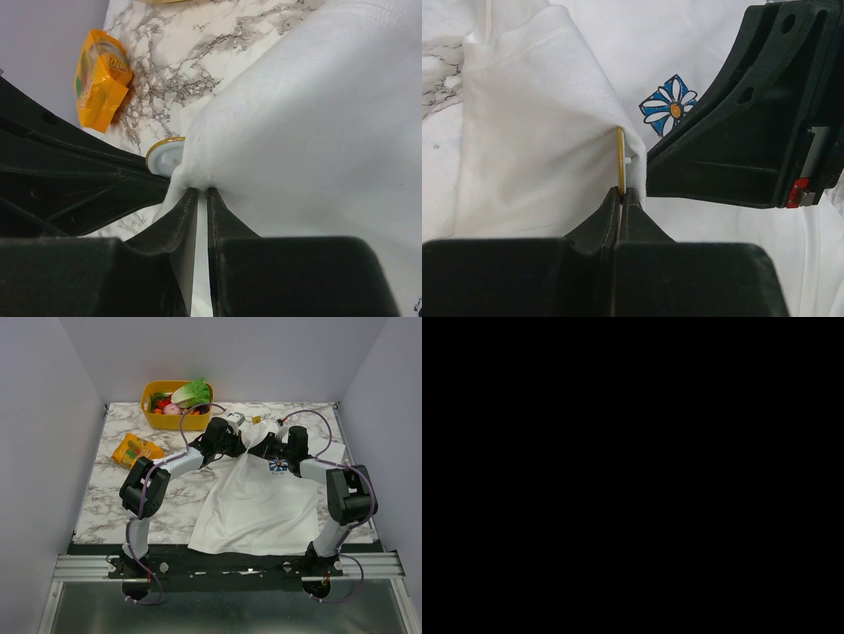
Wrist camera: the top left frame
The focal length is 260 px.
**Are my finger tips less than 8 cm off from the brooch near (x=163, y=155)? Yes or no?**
yes

